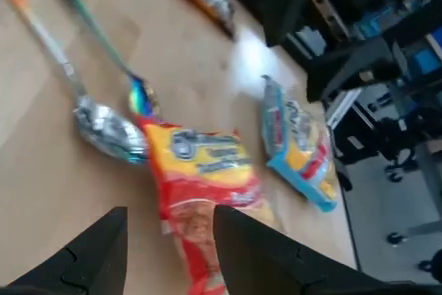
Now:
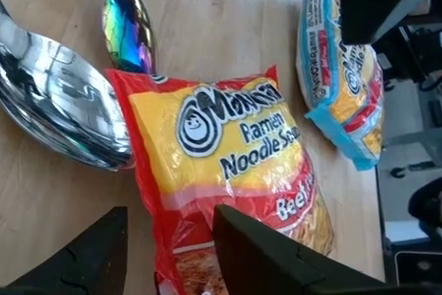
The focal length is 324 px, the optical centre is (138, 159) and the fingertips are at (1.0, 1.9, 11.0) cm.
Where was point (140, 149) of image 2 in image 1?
[151, 150]
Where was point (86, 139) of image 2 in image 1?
[121, 148]
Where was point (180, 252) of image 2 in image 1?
[174, 203]
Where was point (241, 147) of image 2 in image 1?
[209, 160]
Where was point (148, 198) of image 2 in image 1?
[156, 173]
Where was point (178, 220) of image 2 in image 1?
[172, 187]
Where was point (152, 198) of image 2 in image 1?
[157, 175]
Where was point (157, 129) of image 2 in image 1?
[160, 143]
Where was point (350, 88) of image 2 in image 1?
[299, 146]
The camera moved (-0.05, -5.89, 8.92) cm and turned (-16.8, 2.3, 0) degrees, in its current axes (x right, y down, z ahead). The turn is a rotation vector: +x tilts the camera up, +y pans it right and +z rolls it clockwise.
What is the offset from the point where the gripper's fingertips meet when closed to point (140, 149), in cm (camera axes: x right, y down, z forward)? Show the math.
Match in image 1: (151, 150)
Lens distortion: small
Without the rotation = (151, 150) rotated by (16.8, -2.3, 0) degrees = (138, 51)
Parallax in y = 51 - 149 = -98 px
Pixels from centre = 51 - 159 = -108 px
Depth = (focal length * move down - pixels from centre * move ahead) / parallax = (324 * (-5.89) - (-108) * 8.92) / (-98) = (-1908.36 - (-963.36)) / (-98) = -945 / (-98) = 9.6 cm
Right of the camera = (x - centre x) * depth / focal length = (140 - 138) * 9.6 / 324 = 0.1 cm
Down from the camera = (y - centre y) * depth / focal length = (149 - 159) * 9.6 / 324 = -0.3 cm
Offset = (right, down, depth) - fingertips = (0.1, -0.3, 9.6) - (1.0, 1.9, 11.0) = (-0.9, -2.2, -1.4) cm
If I closed now, would that point be between the fingertips? no
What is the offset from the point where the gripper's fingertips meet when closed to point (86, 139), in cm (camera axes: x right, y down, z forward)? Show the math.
Match in image 1: (121, 148)
Lens distortion: small
Without the rotation = (121, 148) rotated by (16.8, -2.3, 0) degrees = (107, 49)
Parallax in y = 49 - 139 = -90 px
Pixels from centre = 49 - 159 = -110 px
Depth = (focal length * move down - pixels from centre * move ahead) / parallax = (324 * (-5.89) - (-110) * 8.92) / (-90) = (-1908.36 - (-981.2)) / (-90) = -927.16 / (-90) = 10.3 cm
Right of the camera = (x - centre x) * depth / focal length = (86 - 138) * 10.3 / 324 = -1.7 cm
Down from the camera = (y - centre y) * depth / focal length = (139 - 159) * 10.3 / 324 = -0.6 cm
Offset = (right, down, depth) - fingertips = (-1.7, -0.6, 10.3) - (1.0, 1.9, 11.0) = (-2.7, -2.5, -0.7) cm
If I closed now, would that point be between the fingertips? no
